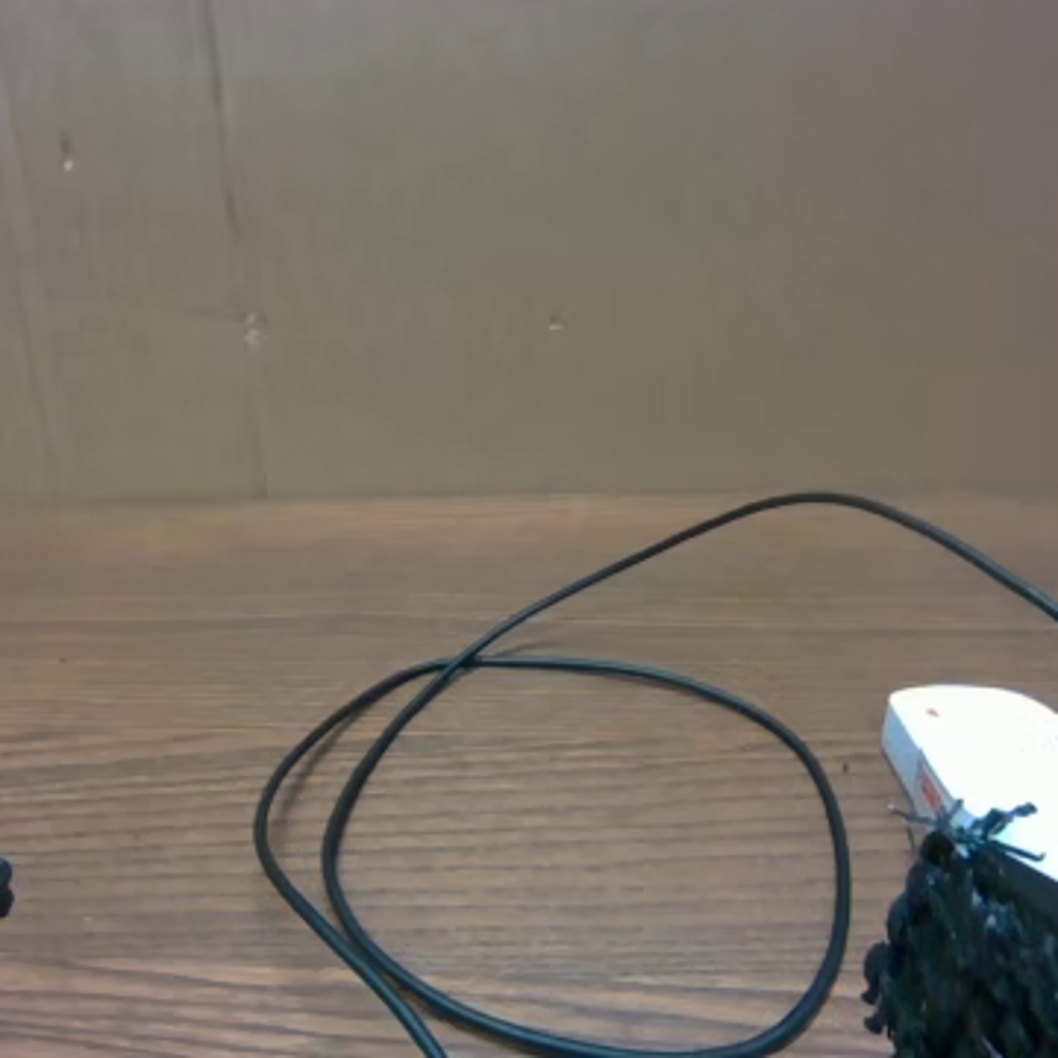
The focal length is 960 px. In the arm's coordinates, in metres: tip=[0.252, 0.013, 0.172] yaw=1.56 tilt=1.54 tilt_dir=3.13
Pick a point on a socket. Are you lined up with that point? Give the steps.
Socket: pixel (1030, 771)
Going straight down, the gripper lands: below the image
Gap right in the image ≈ 0.169 m
Gap up in the image ≈ 0.154 m
Image right, in the arm's axes = (cos(yaw), sin(yaw)) = (cos(1.56), sin(1.56)) = (0.011, 1.000)
Image up, in the arm's axes = (-sin(yaw), cos(yaw)) = (-1.000, 0.011)
Move = gap right × image right + gap up × image up = 0.169 × (0.011, 1.000) + 0.154 × (-1.000, 0.011) = (-0.152, 0.171) m
Goal = tip + move = (0.252, 0.013) + (-0.152, 0.171) = (0.100, 0.184) m
Length of the move = √((-0.152)² + 0.171²) = 0.229 m
Lined up (within 0.02 m)? 0.229 ≥ 0.02, so no
